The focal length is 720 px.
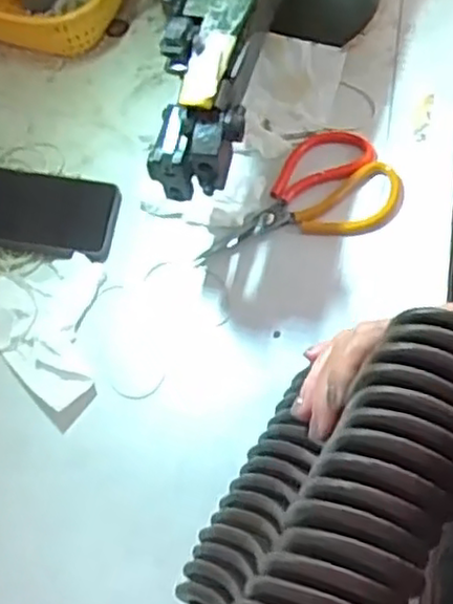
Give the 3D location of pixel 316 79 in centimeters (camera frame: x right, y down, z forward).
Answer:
(8.6, -21.4, 68.7)

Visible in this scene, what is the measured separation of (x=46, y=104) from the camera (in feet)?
2.420

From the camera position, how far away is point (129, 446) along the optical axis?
569 millimetres

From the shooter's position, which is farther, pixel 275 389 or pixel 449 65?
pixel 449 65

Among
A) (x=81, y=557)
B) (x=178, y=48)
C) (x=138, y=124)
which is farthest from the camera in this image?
(x=138, y=124)

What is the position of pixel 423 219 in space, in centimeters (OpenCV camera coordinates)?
(17.2, -7.2, 62.2)

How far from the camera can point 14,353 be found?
60.8 cm

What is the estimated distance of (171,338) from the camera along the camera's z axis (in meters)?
0.602

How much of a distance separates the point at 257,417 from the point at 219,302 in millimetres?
105

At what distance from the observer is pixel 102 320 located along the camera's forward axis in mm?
613

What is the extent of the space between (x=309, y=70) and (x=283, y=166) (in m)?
0.105

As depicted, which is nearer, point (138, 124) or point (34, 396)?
point (34, 396)

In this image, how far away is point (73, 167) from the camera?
69.2 centimetres

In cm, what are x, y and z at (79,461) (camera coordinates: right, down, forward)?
(-11.4, 12.4, 56.7)

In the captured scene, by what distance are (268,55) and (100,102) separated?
177mm

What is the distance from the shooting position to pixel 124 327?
610mm

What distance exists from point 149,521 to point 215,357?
137 millimetres

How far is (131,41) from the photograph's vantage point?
0.758 m

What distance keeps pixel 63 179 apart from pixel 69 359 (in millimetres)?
177

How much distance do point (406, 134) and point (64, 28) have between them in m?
0.339

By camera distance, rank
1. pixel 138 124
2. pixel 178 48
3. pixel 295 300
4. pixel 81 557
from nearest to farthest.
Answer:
pixel 178 48
pixel 81 557
pixel 295 300
pixel 138 124

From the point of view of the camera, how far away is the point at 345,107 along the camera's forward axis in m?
0.686
